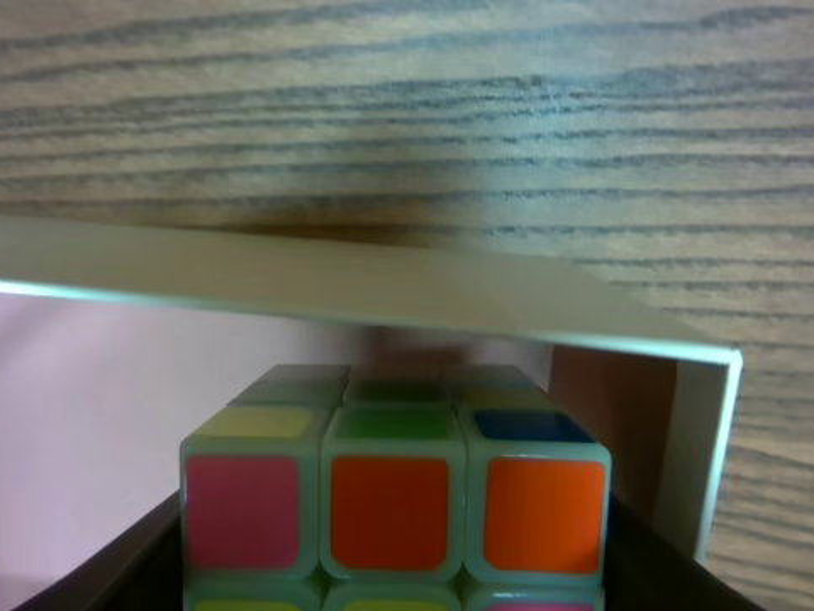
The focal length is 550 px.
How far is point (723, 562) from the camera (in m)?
0.174
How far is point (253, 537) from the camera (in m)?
0.070
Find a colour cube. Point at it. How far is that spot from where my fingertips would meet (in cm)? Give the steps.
Where the fingertips would meet: pixel (385, 505), depth: about 9.5 cm
Colour cube: pixel (536, 460), depth: about 6.8 cm
Forward = object depth - fingertip depth = 6.8 - 9.5 = -2.7 cm
Right of the fingertips: about 1.9 cm
Down from the fingertips: about -1.5 cm
Total distance = sqrt(forward^2 + right^2 + down^2) = sqrt((-2.7)^2 + 1.9^2 + (-1.5)^2) = 3.6 cm
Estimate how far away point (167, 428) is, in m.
0.177
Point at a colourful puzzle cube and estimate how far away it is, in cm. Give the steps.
Position in the image: (394, 472)
Edge pixels: (321, 492), (464, 496)
Size in the image = sqrt((464 - 321)^2 + (496 - 492)^2) = 143 px
Actual size: about 1.8 cm
Depth = focal length * actual size / size in the image = 550 * 1.8 / 143 = 6.9 cm
